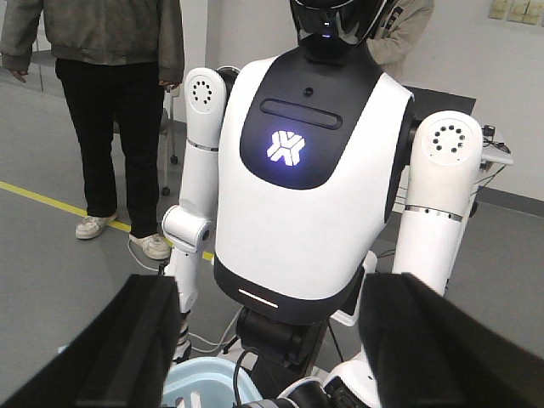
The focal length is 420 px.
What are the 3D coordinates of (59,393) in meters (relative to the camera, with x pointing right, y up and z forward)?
(-0.038, -0.037, 0.076)

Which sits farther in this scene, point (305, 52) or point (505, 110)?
point (505, 110)

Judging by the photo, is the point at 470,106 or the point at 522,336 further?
the point at 470,106

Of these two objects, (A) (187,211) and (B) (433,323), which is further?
(A) (187,211)

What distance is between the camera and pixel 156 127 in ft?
6.787

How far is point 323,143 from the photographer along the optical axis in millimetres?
616

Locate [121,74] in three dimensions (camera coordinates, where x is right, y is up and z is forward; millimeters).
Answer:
(-627, 490, 1787)

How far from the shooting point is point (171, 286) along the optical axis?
11.2 centimetres

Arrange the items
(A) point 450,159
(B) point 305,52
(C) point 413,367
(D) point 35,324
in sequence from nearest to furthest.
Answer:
(C) point 413,367
(A) point 450,159
(B) point 305,52
(D) point 35,324

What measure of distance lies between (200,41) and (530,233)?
9.527 ft

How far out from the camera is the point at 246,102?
683 millimetres

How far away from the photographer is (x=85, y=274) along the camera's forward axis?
80.02 inches

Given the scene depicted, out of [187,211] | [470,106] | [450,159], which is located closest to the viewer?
[450,159]

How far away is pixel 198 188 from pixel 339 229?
13.43 inches

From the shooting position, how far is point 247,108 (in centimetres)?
67.6

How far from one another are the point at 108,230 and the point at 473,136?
7.096 feet

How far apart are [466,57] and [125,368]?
340.4 centimetres

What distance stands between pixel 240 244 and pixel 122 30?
1277 millimetres

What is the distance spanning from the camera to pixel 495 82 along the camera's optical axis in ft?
9.864

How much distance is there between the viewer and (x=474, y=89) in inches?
121.13

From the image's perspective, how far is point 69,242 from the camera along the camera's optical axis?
2.239 meters

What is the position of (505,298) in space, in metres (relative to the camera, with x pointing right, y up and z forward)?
(1.245, -0.577, 2.239)

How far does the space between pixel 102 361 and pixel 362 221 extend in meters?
0.596
